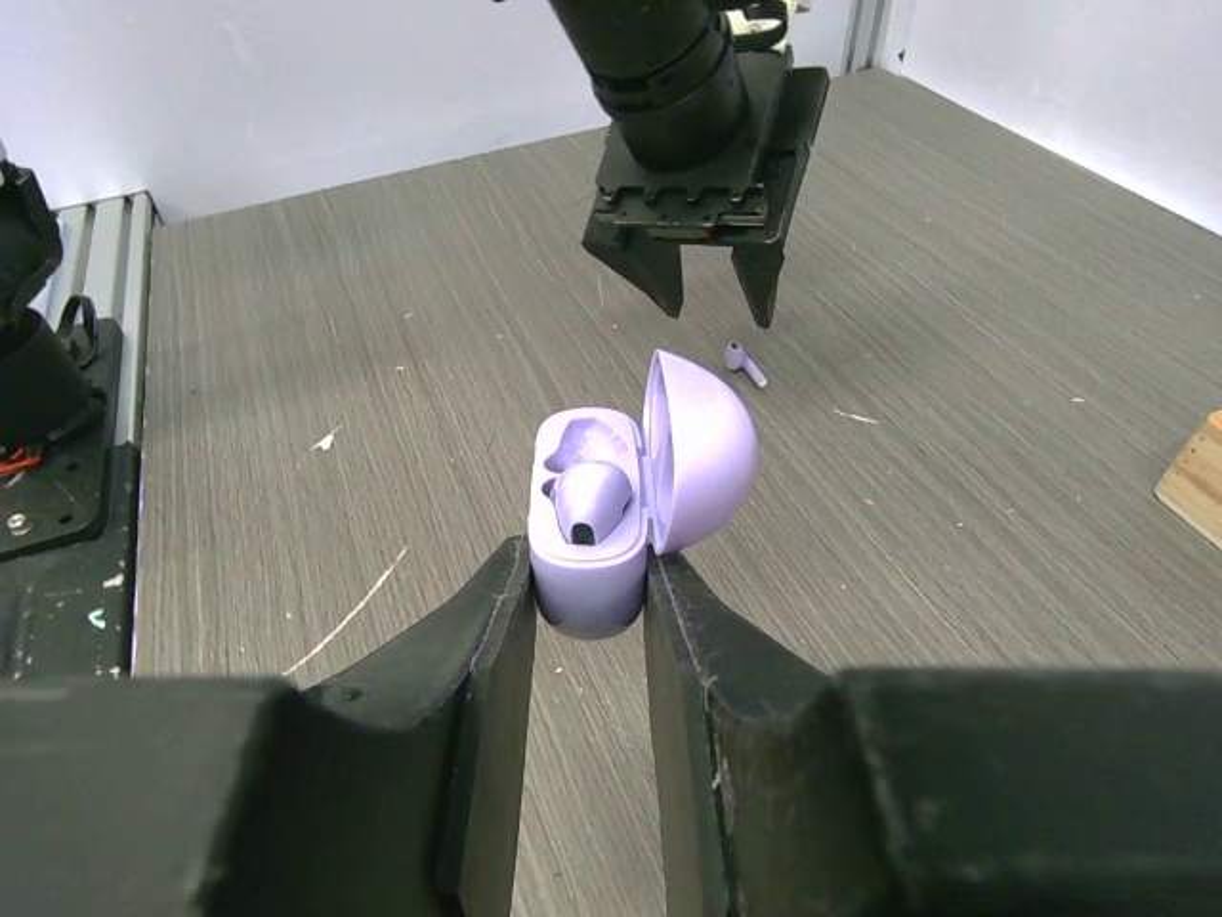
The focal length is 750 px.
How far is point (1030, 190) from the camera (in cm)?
56.7
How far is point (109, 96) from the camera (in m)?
0.593
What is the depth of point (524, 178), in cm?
62.9
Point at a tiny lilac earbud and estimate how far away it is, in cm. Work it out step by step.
Pixel: (592, 495)
Opposite edges: (582, 463), (605, 538)
Apparent size = √((605 - 582)² + (538 - 463)²) = 78 px
Actual size ≈ 1.4 cm
Depth = focal length × actual size / apparent size = 750 × 1.4 / 78 = 13.5 cm
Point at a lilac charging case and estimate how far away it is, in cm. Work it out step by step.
Pixel: (684, 463)
Opposite edges: (535, 577), (723, 381)
Apparent size = √((723 - 535)² + (577 - 381)²) = 272 px
Actual size ≈ 4.7 cm
Depth = focal length × actual size / apparent size = 750 × 4.7 / 272 = 13.0 cm
